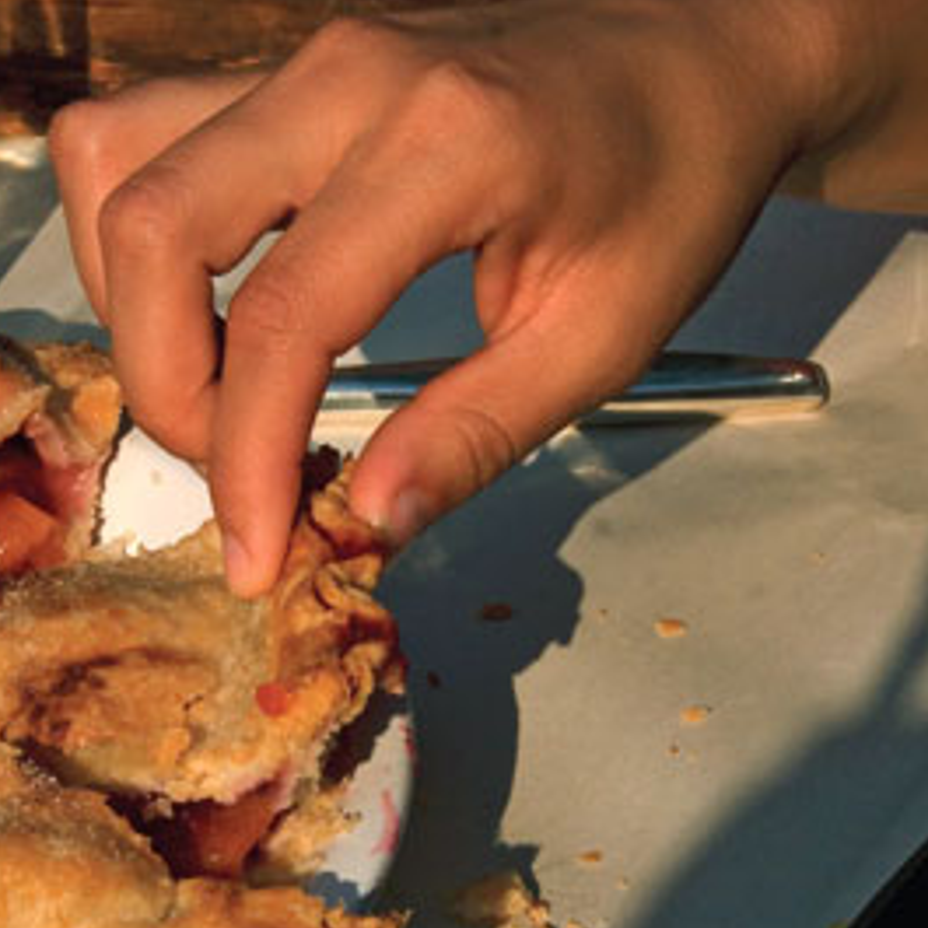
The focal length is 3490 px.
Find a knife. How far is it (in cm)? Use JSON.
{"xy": [635, 400], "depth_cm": 71.5}
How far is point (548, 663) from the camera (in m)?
0.66
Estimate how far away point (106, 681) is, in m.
0.56
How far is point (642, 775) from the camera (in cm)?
63.0
